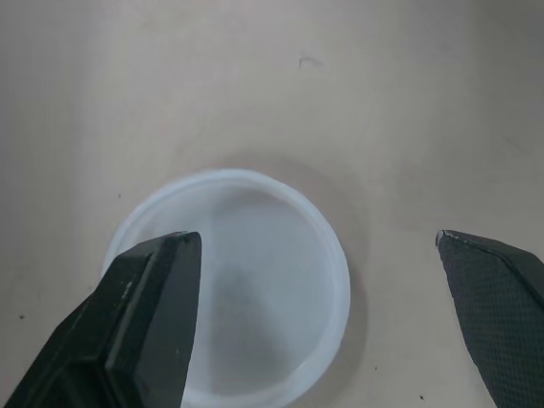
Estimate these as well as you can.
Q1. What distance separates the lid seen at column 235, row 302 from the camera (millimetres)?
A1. approximately 108 millimeters

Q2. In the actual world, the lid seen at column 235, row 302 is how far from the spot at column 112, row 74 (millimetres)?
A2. approximately 84 millimeters

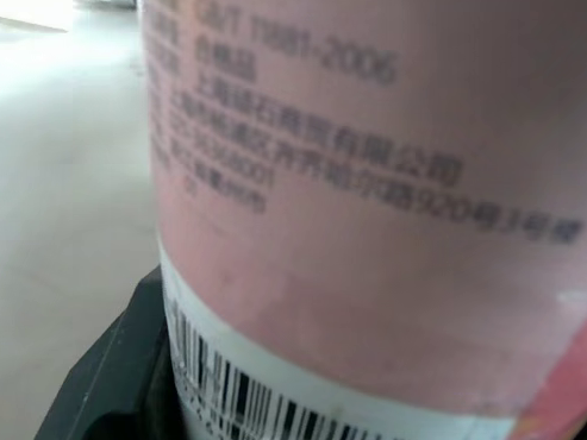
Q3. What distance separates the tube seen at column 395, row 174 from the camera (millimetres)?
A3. approximately 44 millimeters

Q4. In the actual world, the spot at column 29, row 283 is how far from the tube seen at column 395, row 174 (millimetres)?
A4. approximately 111 millimeters

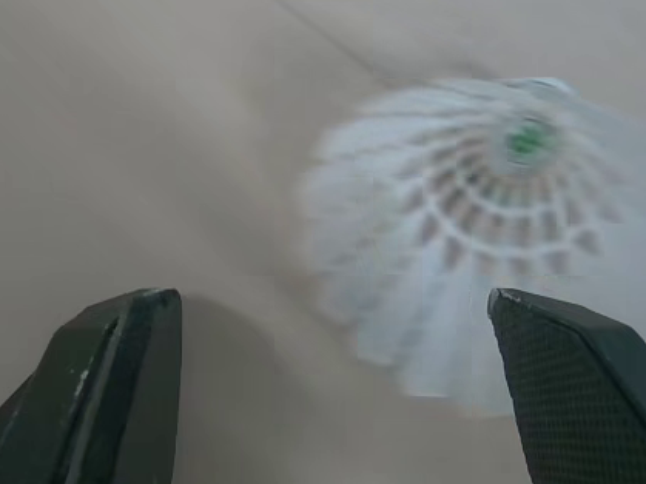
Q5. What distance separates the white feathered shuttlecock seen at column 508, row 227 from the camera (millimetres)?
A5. approximately 147 millimeters

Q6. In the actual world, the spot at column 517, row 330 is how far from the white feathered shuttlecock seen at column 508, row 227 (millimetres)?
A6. approximately 56 millimeters

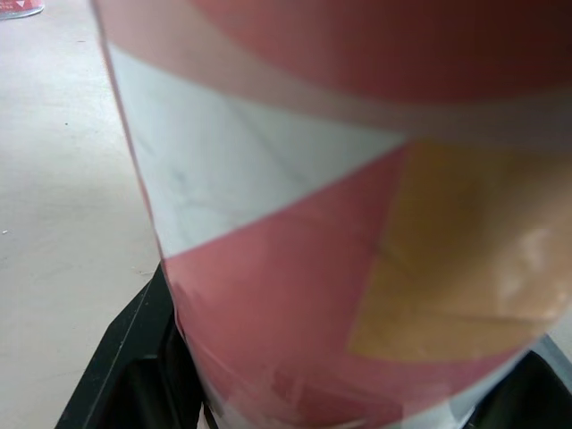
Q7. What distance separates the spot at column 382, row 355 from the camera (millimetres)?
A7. approximately 61 millimeters

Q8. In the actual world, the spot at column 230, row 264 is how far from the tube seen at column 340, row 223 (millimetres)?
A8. approximately 21 millimeters

